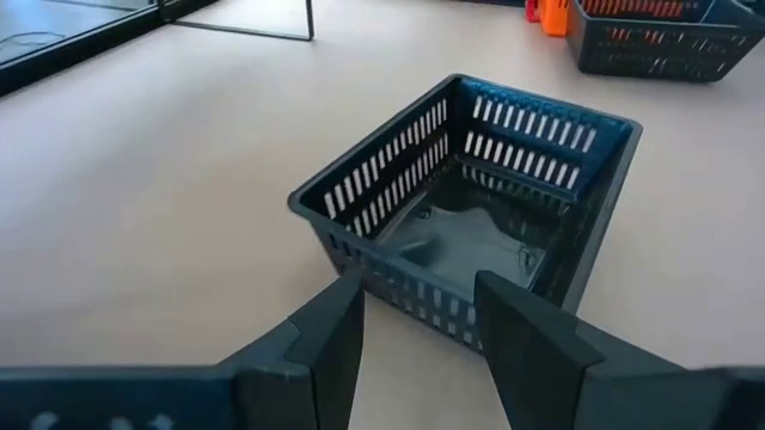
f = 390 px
Robot, is the black basket at (479, 204) under 31 cm from your finger tips? Return a boolean. -> true
